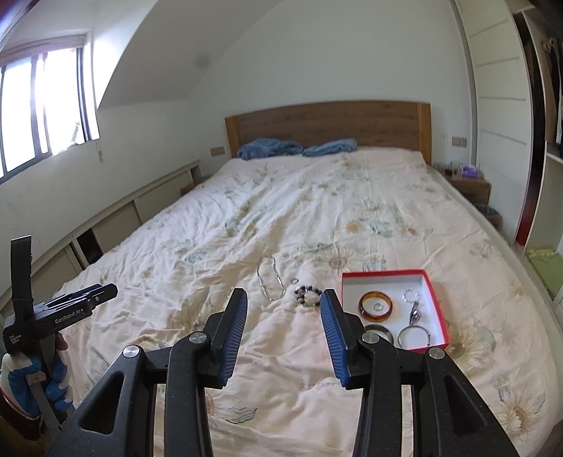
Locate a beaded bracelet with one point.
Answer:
[308, 293]

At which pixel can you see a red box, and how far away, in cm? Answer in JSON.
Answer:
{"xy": [432, 298], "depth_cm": 39.0}

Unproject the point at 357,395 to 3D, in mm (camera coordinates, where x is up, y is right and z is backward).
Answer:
(-261, 119, -271)

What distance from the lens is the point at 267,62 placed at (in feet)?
5.484

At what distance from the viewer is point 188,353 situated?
64 millimetres

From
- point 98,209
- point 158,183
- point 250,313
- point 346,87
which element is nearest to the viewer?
point 250,313

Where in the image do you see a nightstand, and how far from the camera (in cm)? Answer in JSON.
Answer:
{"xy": [468, 184], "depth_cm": 131.4}

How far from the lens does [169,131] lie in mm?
1861

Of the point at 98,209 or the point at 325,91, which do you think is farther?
the point at 325,91

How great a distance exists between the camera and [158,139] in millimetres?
1736

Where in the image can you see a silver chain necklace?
[269,280]

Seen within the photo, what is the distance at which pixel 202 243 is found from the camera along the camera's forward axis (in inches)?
31.22

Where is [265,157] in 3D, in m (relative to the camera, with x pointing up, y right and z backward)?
(0.533, -0.124, -1.661)

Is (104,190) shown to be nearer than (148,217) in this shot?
Yes

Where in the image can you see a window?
[38,103]

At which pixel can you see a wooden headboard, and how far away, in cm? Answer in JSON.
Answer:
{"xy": [330, 127], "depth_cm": 176.3}

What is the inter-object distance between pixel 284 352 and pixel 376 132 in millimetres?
1830

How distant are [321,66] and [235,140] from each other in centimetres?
106.6

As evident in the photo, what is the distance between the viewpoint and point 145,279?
2.067 ft

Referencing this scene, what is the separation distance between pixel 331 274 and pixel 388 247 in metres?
0.195

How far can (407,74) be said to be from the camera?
1370 millimetres

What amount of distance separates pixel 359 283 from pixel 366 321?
4.14 inches

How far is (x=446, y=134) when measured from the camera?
1513 mm
